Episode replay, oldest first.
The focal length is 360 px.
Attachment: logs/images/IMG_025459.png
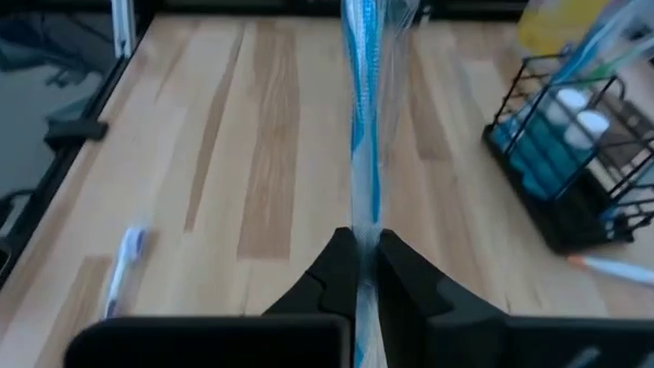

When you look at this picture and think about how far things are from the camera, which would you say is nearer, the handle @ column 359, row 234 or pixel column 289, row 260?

The handle @ column 359, row 234 is nearer the lens.

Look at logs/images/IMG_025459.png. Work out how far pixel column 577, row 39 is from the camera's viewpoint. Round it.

It's 44cm away.

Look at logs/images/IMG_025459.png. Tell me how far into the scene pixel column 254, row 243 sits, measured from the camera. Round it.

Around 32cm.

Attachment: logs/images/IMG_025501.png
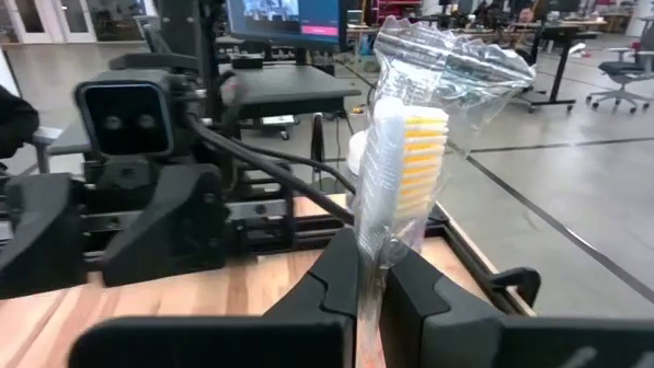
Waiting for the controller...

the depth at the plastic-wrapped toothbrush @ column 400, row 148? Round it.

It's roughly 8cm from the lens.

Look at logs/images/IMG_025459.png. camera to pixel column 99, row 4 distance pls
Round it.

Close to 55cm.

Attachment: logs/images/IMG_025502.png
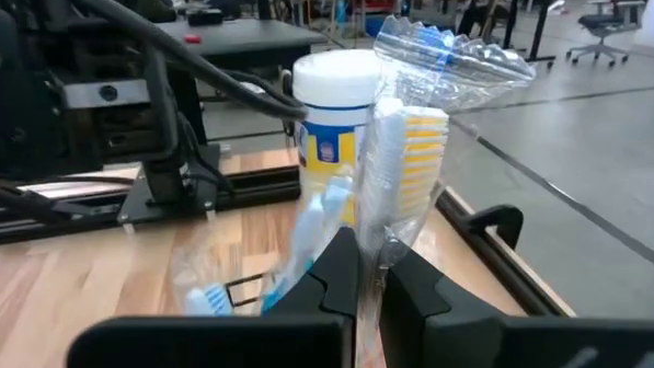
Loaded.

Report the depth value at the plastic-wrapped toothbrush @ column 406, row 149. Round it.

It's about 8cm away.

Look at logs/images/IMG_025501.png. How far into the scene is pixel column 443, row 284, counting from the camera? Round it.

The camera is 7cm from pixel column 443, row 284.

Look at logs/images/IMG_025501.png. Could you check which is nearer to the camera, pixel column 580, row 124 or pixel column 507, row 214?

It's pixel column 507, row 214.

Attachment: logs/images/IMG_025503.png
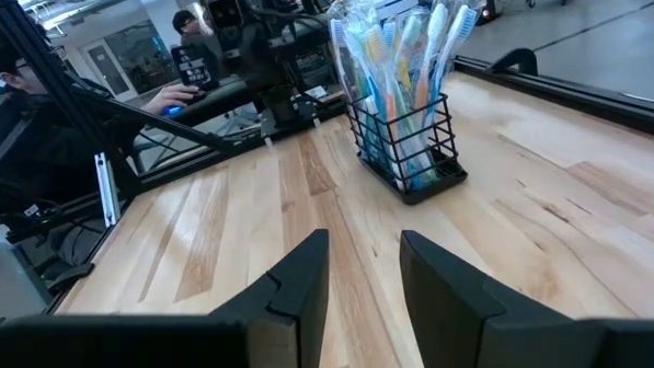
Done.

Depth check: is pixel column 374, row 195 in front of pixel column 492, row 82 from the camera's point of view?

Yes

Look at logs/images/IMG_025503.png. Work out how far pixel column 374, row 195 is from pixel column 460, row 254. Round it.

Around 15cm.

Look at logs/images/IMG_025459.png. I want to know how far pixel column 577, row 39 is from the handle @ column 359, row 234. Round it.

It comes to 50cm.

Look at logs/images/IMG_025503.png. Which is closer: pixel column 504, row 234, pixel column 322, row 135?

pixel column 504, row 234

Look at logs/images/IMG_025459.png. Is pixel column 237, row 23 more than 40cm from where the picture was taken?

Yes

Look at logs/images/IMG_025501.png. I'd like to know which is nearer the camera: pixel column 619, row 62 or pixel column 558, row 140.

I'd say pixel column 558, row 140.

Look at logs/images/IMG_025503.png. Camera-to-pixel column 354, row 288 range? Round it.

32cm or so.

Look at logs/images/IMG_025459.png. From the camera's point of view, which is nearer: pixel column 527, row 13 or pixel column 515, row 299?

Pixel column 515, row 299, it seems.

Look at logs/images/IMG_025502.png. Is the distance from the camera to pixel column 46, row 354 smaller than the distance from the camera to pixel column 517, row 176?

Yes

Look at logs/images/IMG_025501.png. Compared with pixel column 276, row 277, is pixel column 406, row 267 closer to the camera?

Yes

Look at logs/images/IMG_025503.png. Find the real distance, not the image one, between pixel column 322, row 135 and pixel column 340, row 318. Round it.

Close to 43cm.

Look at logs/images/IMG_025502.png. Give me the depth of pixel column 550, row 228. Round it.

Estimated at 182cm.

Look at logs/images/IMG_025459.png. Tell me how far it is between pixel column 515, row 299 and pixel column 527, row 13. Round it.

It comes to 39cm.

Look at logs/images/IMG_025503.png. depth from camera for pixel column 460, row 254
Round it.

It's roughly 31cm from the lens.

